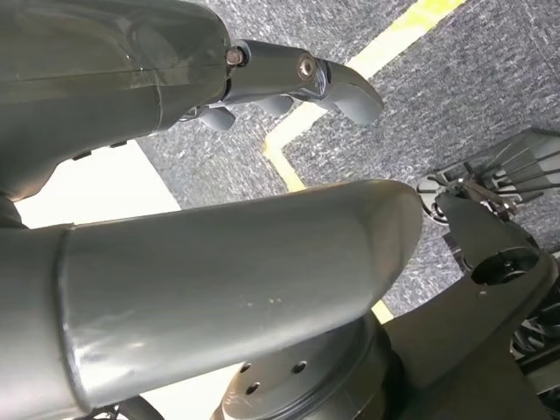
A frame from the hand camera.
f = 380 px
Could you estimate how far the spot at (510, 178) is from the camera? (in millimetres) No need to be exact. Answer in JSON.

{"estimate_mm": 584}

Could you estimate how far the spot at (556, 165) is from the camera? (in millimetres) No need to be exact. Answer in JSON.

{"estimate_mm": 547}

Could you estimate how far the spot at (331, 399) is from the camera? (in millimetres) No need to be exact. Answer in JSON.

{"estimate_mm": 191}

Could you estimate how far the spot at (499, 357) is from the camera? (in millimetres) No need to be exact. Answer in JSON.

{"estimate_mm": 216}

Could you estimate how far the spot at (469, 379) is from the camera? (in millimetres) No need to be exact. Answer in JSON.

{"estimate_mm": 207}

